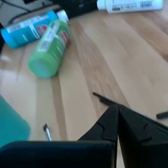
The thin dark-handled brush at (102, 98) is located 0.111 metres from the end effector's fingertips.
